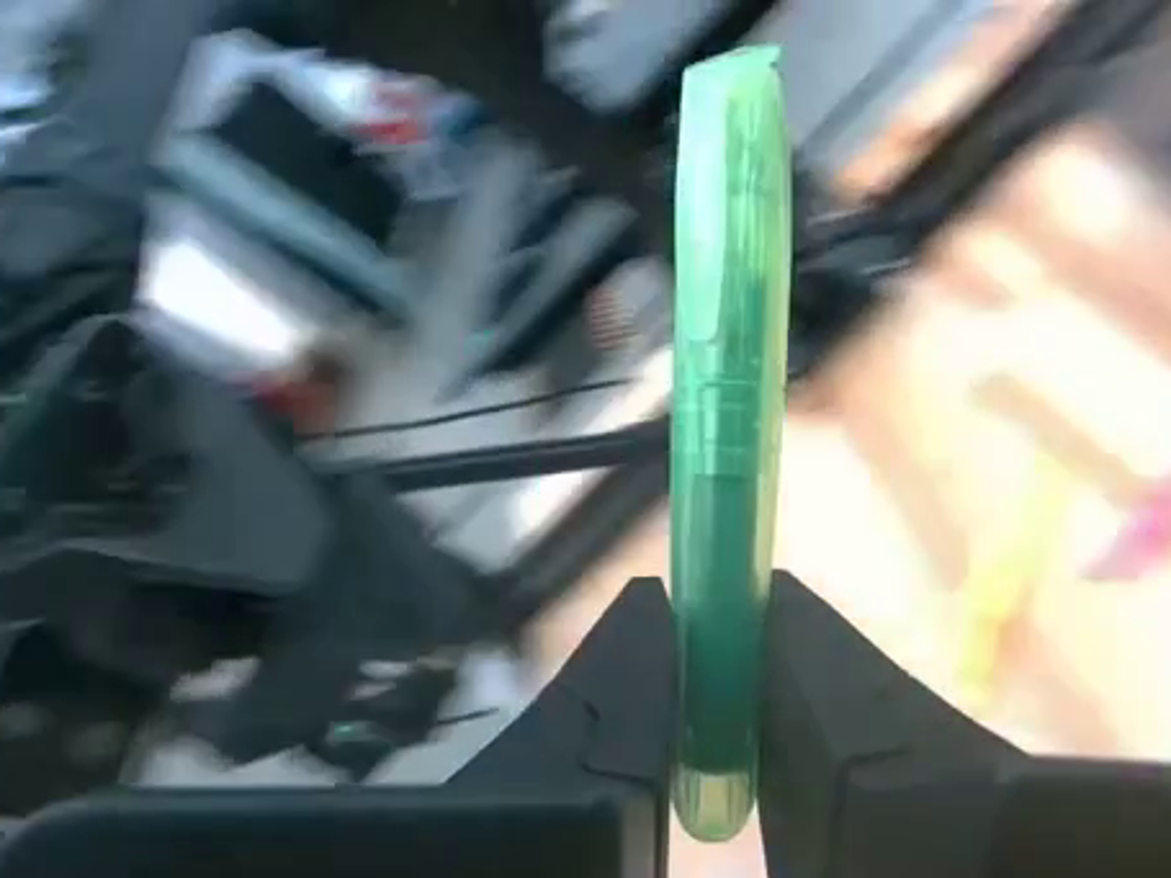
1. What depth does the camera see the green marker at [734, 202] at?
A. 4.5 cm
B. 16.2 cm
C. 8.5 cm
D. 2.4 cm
C. 8.5 cm
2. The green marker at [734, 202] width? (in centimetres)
1.2 cm
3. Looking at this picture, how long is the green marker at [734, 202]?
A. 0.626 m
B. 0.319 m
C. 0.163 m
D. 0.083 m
D. 0.083 m
